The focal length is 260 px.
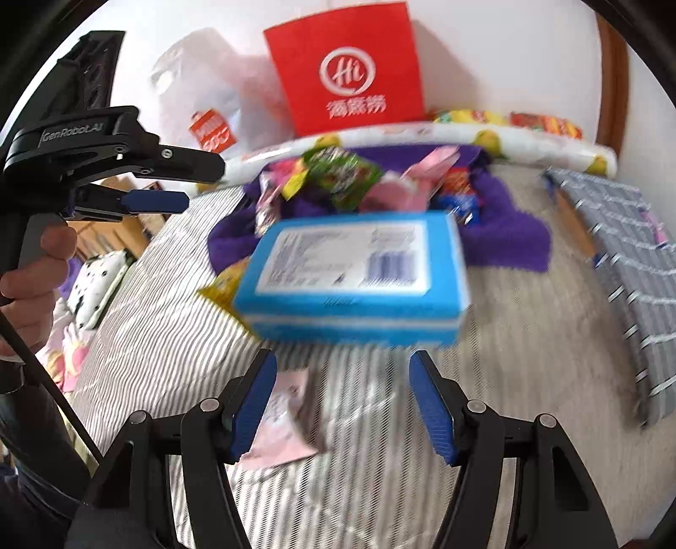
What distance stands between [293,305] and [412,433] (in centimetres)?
11.5

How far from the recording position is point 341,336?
0.608 ft

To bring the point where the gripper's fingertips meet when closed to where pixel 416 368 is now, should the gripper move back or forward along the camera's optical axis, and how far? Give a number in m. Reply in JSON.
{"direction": "back", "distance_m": 0.022}

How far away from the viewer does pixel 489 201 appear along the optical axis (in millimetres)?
244

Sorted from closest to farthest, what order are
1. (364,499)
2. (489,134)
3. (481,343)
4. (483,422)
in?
(483,422), (364,499), (481,343), (489,134)

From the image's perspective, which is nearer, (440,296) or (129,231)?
(440,296)

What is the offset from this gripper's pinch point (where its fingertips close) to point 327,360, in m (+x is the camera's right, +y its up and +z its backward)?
(-0.013, -0.019, -0.063)

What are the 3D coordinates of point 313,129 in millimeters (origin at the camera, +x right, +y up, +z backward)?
(-53, 281, -398)

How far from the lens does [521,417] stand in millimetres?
131

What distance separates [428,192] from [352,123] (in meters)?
0.242

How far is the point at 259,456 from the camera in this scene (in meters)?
0.138

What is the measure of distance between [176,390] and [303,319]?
15.3 centimetres

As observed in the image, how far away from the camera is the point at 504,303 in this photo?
0.621 feet

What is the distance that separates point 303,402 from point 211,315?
0.476ft

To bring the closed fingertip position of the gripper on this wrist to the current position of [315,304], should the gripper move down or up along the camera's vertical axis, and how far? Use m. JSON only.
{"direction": "up", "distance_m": 0.026}

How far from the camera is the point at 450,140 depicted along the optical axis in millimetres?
315

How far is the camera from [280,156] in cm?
37.9

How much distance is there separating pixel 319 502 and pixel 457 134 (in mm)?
450

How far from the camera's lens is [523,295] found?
0.189 metres

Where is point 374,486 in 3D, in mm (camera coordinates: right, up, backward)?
(20, -126, -129)

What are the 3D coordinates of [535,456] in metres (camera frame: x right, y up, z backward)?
(0.057, -0.050, -0.048)

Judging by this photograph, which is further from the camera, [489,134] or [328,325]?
[489,134]

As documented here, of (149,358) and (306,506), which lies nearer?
(306,506)

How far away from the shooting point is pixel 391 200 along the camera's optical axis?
0.729ft

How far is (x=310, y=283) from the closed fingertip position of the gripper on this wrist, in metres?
0.058

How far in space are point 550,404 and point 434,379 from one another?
0.129 metres

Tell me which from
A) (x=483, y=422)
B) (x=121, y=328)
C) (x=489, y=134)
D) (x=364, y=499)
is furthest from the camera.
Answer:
(x=489, y=134)
